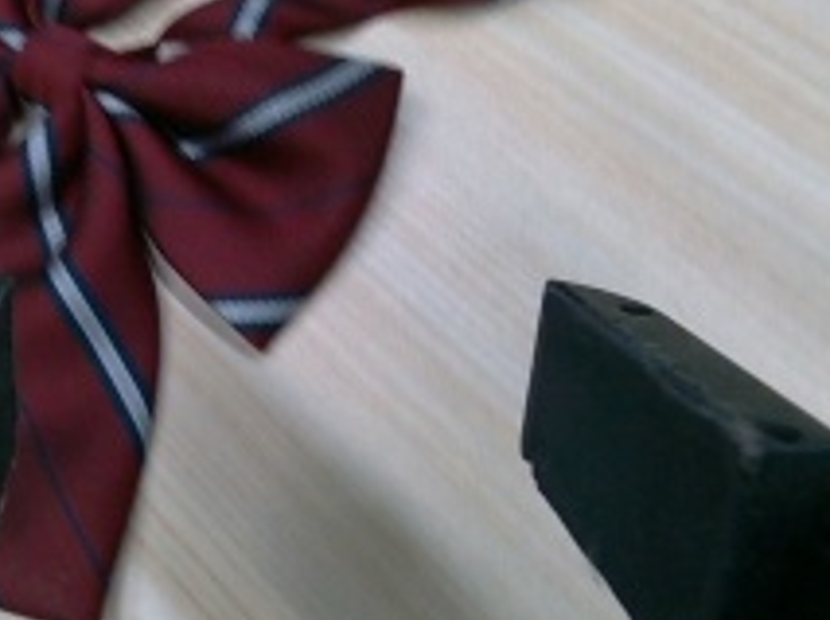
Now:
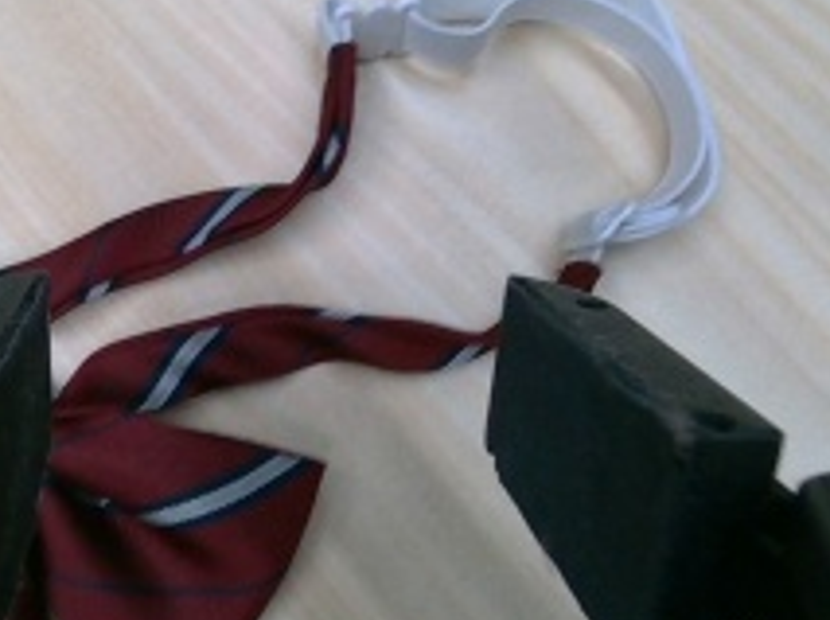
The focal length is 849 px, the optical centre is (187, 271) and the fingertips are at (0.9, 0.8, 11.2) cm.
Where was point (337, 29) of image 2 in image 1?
out of view
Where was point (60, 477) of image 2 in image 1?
[145, 110]
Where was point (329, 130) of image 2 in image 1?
out of view
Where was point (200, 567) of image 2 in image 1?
[289, 185]
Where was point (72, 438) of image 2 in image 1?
[154, 71]
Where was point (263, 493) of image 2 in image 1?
[343, 95]
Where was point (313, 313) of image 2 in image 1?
out of view
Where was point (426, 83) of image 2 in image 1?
out of view
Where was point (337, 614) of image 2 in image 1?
[435, 226]
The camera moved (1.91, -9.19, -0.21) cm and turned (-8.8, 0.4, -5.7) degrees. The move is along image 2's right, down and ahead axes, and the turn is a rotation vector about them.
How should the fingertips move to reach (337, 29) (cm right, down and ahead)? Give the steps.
Match in image 1: out of view, so can't triangulate
Depth ≈ 17.3 cm
Right of the camera = (x - centre x) * depth / focal length = (337 - 187) * 17.3 / 849 = 3.1 cm
Down from the camera = (y - centre y) * depth / focal length = (29 - 271) * 17.3 / 849 = -4.9 cm
Offset = (right, down, depth) - fingertips = (3.1, -4.9, 17.3) - (0.9, 0.8, 11.2) = (2.2, -5.7, 6.1) cm
Between the fingers? no
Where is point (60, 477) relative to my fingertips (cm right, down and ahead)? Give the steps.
Match in image 1: (145, 110)
Lens distortion: small
With the camera's turn undone = (145, 110) rotated by (8.8, -0.4, 5.7) degrees = (161, -34)
Disparity in y = -34 - 477 = -511 px
Pixels from centre = -34 - 271 = -305 px
Depth = (focal length * move down - pixels from centre * move ahead) / disparity = (849 * (-9.19) - (-305) * (-0.21)) / (-511) = (-7802.31 - 64.05) / (-511) = -7866.36 / (-511) = 15.4 cm
Right of the camera = (x - centre x) * depth / focal length = (60 - 187) * 15.4 / 849 = -2.3 cm
Down from the camera = (y - centre y) * depth / focal length = (477 - 271) * 15.4 / 849 = 3.7 cm
Offset = (right, down, depth) - fingertips = (-2.3, 3.7, 15.4) - (0.9, 0.8, 11.2) = (-3.2, 2.9, 4.2) cm
Between the fingers? no
